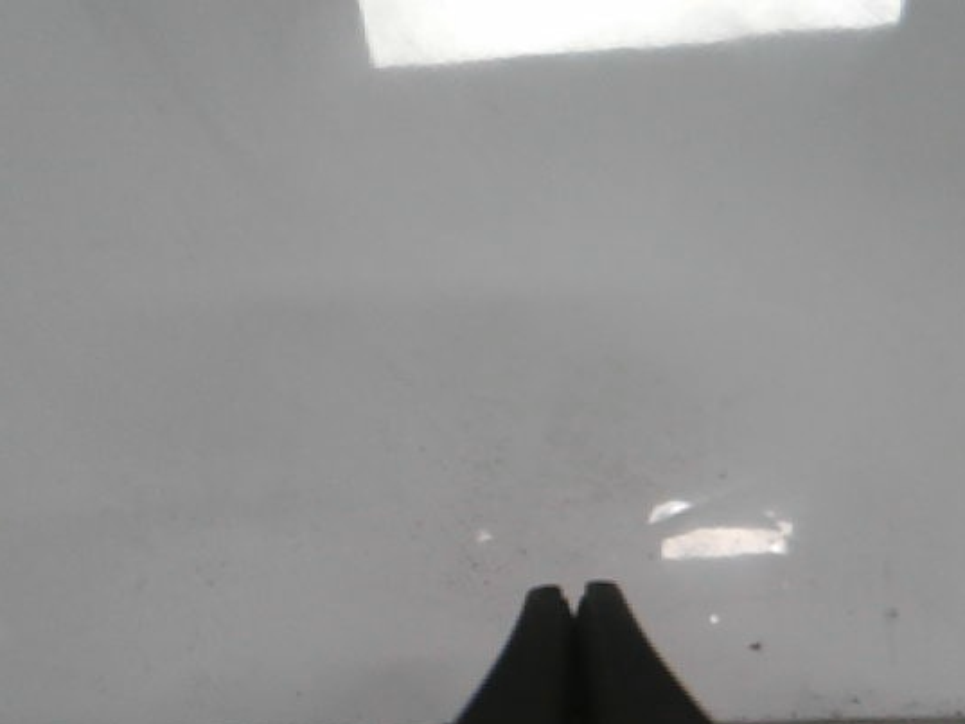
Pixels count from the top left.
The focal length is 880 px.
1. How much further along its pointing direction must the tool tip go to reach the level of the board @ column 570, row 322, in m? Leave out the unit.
0.054
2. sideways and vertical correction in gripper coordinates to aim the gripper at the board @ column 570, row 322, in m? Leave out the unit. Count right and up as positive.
-0.001, 0.031
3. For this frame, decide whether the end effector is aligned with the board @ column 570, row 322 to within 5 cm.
Yep.
